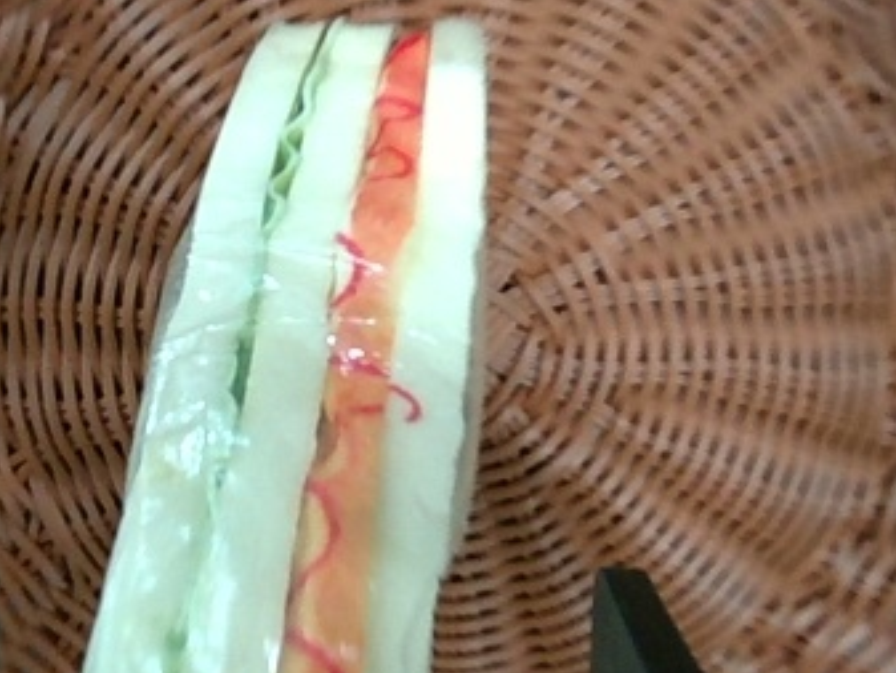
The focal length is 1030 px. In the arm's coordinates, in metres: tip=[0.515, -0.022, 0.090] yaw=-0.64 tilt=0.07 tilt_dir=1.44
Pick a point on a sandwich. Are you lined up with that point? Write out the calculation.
Sandwich: at (301, 509)
Going straight down, the gripper lands at: (300, 586)
Error right in the picture ≈ 0.001 m
Error up in the picture ≈ 0.017 m
Picture right, in the arm's axes = (cos(yaw), sin(yaw)) = (cos(-0.64), sin(-0.64)) = (0.802, -0.597)
Picture up, in the arm's axes = (-sin(yaw), cos(yaw)) = (0.597, 0.802)
Move = error right × picture right + error up × picture up = 0.001 × (0.802, -0.597) + 0.017 × (0.597, 0.802) = (0.011, 0.013) m
Goal = tip + move = (0.515, -0.022) + (0.011, 0.013) = (0.526, -0.009) m
Distance to move = √(0.011² + 0.013²) = 0.017 m
Lined up (within 0.02 m)? 0.017 < 0.02, so yes
